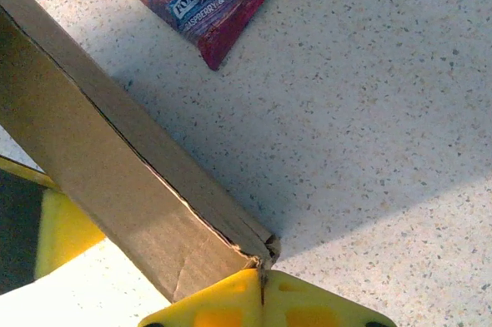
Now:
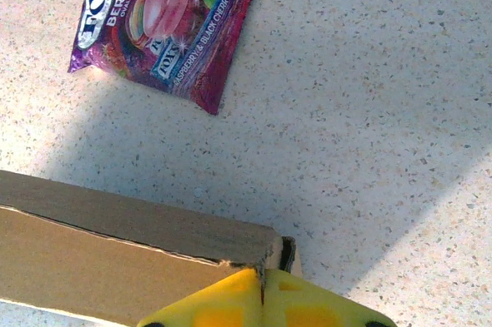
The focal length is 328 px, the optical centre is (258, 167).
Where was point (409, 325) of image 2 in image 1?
hidden
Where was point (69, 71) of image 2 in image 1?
out of view
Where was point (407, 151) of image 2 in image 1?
[371, 169]
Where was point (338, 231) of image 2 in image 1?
[285, 215]
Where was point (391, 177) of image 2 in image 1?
[349, 186]
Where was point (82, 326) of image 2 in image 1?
hidden
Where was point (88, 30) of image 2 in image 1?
out of view
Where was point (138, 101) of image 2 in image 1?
[146, 28]
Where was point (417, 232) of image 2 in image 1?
[351, 240]
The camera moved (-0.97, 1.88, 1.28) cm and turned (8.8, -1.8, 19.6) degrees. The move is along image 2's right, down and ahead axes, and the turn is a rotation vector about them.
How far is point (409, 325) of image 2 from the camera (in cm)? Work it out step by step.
In image 1: hidden, so can't triangulate
Estimated depth ≈ 21.3 cm
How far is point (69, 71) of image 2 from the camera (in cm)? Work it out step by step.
In image 1: out of view, so can't triangulate
Estimated depth ≈ 29.4 cm
